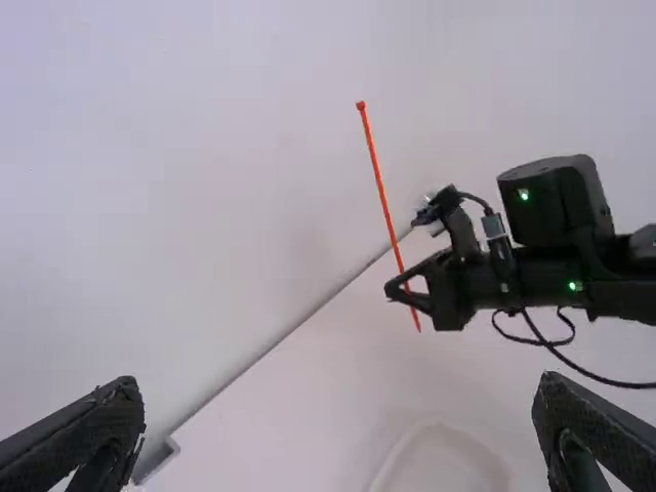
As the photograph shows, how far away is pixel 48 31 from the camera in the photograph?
12.64 inches

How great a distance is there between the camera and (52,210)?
1.204ft

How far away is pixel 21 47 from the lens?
1.024 feet

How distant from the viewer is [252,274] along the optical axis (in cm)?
61.2

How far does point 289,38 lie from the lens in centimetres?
51.2

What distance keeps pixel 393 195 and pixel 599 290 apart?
0.618 metres

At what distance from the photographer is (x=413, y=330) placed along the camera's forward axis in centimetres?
74.5

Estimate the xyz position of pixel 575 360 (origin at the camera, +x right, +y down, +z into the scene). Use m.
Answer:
(0.418, 0.193, 0.694)

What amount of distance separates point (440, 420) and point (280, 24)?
0.581 m

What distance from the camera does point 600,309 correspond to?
30.0 centimetres

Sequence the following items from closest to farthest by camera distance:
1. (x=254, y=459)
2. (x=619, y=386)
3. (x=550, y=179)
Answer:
(x=550, y=179) → (x=254, y=459) → (x=619, y=386)

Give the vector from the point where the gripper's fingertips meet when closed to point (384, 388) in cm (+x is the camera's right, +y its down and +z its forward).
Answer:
(7.6, 18.8, 54.4)

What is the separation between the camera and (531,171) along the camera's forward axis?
12.25 inches

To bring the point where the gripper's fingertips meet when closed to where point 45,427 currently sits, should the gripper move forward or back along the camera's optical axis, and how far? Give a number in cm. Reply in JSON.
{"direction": "back", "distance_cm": 2.7}

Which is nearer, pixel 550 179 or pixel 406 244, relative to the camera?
pixel 550 179

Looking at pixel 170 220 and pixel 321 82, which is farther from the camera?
pixel 321 82

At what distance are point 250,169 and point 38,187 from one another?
0.244m

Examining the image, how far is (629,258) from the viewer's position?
0.940 ft

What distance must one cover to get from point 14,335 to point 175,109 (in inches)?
10.74

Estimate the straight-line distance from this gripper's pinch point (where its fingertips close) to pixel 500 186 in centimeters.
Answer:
28.0

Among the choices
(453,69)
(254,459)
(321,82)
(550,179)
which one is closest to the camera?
(550,179)

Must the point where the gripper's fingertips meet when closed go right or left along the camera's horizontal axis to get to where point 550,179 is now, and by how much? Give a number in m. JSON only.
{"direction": "right", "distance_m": 0.157}

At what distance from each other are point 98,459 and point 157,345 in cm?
47.6

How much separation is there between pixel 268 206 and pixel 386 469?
1.310 ft

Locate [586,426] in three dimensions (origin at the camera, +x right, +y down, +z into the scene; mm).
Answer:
(47, 33, 74)

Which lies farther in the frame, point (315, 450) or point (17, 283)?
point (315, 450)

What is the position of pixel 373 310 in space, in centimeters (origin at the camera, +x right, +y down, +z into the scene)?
(7.2, 11.8, 78.8)
